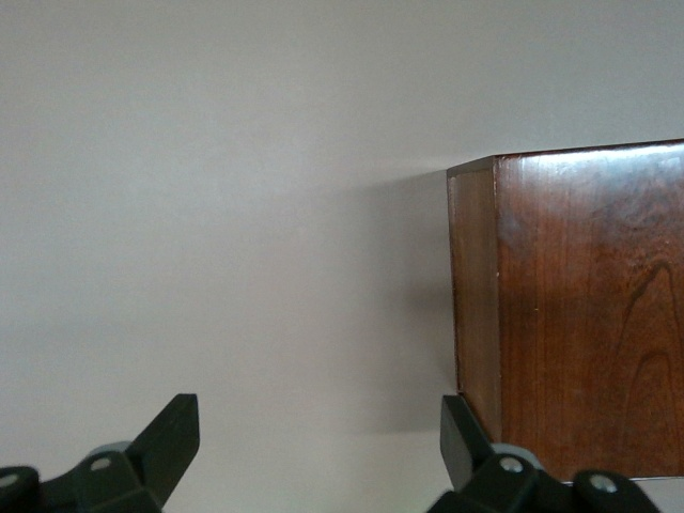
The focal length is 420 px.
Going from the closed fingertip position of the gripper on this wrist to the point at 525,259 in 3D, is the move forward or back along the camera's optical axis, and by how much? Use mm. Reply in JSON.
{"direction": "forward", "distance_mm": 234}

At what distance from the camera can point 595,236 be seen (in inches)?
15.48

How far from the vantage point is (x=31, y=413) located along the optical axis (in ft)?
2.198

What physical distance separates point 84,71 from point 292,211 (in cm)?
35.7

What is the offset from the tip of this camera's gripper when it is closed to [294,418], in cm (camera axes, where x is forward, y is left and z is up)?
(49.4, 7.1, -18.8)

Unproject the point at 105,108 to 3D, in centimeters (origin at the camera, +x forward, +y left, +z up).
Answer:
(59.6, 34.9, 22.2)

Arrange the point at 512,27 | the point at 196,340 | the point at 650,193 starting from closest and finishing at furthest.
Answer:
1. the point at 650,193
2. the point at 512,27
3. the point at 196,340

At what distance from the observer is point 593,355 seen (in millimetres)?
410

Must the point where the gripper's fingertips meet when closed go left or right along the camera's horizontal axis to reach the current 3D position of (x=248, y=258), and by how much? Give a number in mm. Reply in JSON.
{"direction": "left", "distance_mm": 135}

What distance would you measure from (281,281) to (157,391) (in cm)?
27.3

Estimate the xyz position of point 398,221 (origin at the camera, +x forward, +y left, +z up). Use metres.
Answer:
(0.607, -0.077, 0.058)

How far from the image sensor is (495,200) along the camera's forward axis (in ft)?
1.285

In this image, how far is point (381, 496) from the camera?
2.212ft

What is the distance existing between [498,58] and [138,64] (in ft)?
1.665

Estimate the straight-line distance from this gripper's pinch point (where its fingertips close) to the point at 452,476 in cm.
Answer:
5.4

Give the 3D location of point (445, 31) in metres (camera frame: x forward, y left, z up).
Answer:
(0.566, -0.137, 0.316)

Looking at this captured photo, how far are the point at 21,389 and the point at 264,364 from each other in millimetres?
400

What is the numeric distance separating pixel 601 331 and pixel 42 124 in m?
0.773

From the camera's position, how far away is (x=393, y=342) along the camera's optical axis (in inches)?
24.96

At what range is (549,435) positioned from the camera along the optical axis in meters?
0.424

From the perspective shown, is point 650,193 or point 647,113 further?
point 647,113

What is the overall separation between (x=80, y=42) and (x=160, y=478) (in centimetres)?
67.5

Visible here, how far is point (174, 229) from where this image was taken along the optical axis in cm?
62.0

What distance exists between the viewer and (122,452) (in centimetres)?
11.3

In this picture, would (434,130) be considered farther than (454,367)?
No

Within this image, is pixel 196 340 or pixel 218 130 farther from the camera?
pixel 196 340

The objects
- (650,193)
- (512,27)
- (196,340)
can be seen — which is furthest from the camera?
(196,340)
